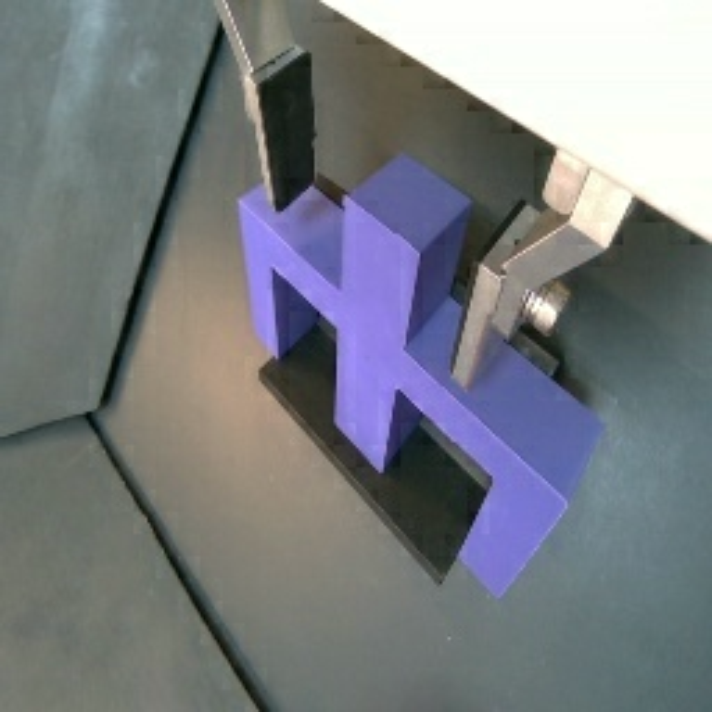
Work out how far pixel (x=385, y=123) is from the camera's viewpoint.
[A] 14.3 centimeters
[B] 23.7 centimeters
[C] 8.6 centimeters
B
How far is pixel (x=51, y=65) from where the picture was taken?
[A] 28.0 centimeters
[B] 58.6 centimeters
A
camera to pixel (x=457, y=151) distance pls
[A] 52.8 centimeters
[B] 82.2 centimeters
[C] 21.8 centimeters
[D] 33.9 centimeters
C
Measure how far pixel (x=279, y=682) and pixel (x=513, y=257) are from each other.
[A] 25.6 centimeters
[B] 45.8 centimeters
A
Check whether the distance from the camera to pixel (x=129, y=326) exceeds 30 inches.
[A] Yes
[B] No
B
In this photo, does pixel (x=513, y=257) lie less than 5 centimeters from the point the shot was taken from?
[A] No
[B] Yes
A
